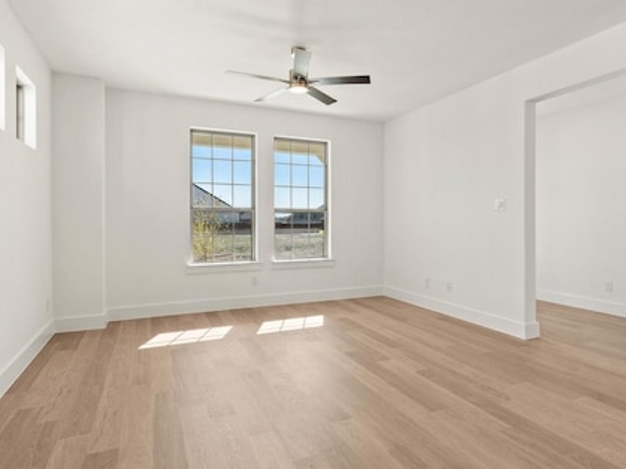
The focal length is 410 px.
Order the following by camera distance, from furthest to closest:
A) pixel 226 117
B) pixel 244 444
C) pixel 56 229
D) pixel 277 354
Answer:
pixel 226 117
pixel 56 229
pixel 277 354
pixel 244 444

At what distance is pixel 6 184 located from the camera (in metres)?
3.15

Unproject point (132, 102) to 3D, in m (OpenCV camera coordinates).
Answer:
(-2.31, -1.71, 5.28)

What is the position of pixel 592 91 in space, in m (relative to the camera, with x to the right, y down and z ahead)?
(3.58, -1.83, 5.02)

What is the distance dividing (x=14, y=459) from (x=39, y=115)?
320 cm

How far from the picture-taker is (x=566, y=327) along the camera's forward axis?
465 centimetres

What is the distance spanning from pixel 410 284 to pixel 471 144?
2288 millimetres

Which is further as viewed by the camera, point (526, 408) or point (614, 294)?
point (614, 294)

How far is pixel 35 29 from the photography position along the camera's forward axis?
355 centimetres

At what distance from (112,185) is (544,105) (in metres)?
5.93

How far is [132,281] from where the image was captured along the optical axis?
17.6 ft

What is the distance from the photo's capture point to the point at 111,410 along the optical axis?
2816mm

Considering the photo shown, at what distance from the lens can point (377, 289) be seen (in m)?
6.81

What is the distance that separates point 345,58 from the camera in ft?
13.3

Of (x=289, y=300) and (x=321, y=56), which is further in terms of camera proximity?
(x=289, y=300)

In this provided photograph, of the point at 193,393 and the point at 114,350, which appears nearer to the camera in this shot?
the point at 193,393

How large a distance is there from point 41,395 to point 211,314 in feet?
8.46

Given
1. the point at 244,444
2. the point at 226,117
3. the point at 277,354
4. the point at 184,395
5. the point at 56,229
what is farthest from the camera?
the point at 226,117

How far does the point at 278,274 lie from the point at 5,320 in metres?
3.48

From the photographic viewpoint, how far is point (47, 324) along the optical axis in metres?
4.39

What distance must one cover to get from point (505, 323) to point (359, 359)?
6.04 ft

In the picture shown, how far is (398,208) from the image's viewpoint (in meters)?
6.48

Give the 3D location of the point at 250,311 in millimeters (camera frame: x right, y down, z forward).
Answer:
(-848, 1044, 5724)
